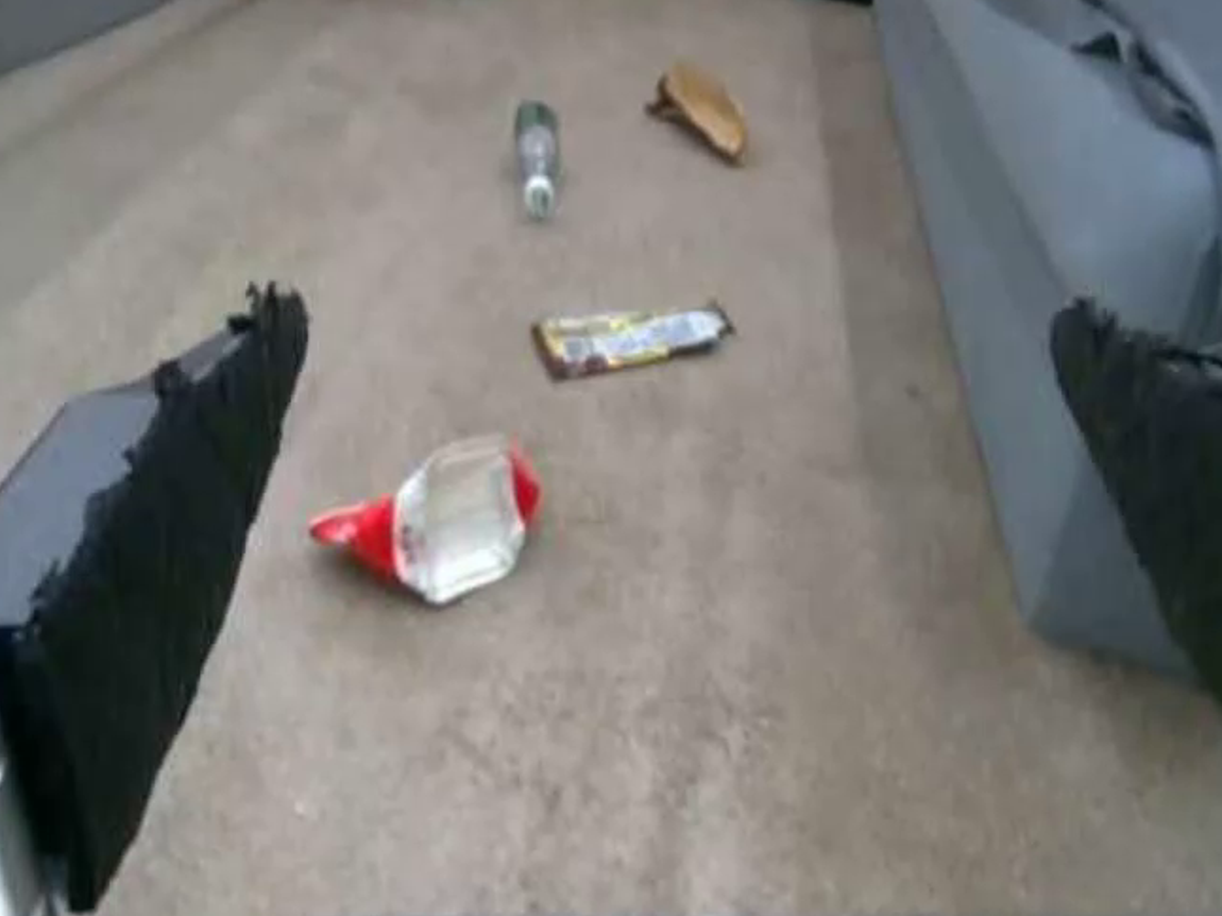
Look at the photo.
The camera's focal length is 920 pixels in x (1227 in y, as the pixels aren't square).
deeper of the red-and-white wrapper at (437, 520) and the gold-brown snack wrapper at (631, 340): gold-brown snack wrapper
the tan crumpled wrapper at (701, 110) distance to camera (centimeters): 127.6
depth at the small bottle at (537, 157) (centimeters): 110.3
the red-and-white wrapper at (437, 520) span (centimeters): 12.9
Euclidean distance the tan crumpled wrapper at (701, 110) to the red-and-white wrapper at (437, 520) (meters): 0.759
